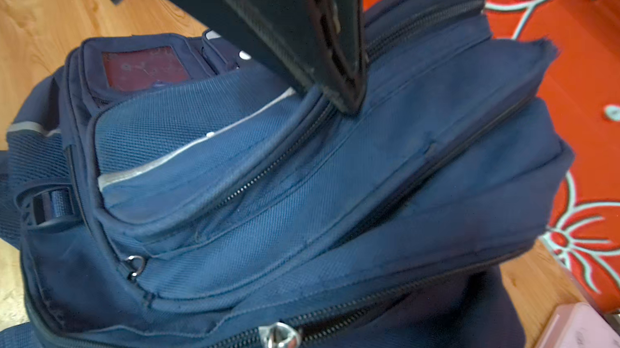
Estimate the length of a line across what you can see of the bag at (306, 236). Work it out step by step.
Actual size ≈ 27.0 cm
Edge pixels: (24, 284), (553, 195)
Size in pixels = sqrt((553 - 24)^2 + (284 - 195)^2) = 536 px
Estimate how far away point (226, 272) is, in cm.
11.2
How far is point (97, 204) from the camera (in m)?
0.145
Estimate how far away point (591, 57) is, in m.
0.330
